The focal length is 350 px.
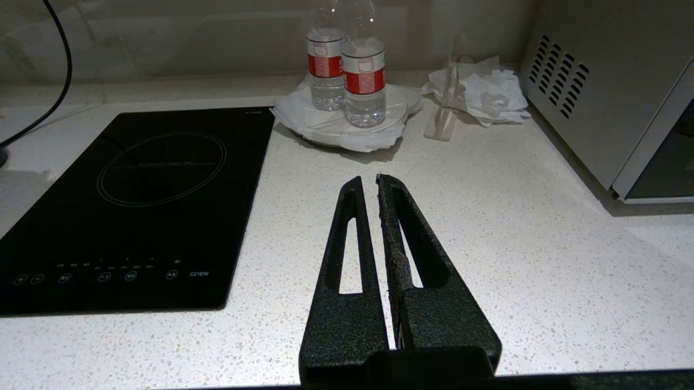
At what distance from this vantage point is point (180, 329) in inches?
13.66

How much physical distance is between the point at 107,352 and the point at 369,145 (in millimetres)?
387

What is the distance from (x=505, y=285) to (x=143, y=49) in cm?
72.5

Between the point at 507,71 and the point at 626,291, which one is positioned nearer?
the point at 626,291

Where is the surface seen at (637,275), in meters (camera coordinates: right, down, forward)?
(0.308, 0.084, 0.374)

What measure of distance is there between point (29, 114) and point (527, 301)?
90.7cm

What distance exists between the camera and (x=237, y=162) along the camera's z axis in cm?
54.1

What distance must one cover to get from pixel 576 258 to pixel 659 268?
8.4cm

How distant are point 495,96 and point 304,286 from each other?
17.98 inches

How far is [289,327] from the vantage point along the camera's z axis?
344 millimetres

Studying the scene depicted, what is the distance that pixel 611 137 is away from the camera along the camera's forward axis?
0.436m

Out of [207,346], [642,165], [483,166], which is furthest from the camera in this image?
[483,166]

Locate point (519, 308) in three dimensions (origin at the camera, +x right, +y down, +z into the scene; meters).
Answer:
(0.171, 0.111, 0.352)

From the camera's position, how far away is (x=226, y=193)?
0.488 metres

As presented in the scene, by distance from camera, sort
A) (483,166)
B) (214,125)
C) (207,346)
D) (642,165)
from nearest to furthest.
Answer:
(207,346), (642,165), (483,166), (214,125)

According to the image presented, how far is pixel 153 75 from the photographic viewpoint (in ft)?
2.274

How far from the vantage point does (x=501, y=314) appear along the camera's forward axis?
0.347m

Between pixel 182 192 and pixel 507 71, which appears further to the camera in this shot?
pixel 507 71

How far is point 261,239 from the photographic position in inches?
16.93

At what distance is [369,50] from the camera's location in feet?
1.563

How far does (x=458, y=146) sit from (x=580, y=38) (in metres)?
0.214

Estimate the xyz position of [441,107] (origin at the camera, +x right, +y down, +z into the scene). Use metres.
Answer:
(0.165, -0.162, 0.633)

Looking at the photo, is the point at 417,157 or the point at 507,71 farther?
the point at 507,71
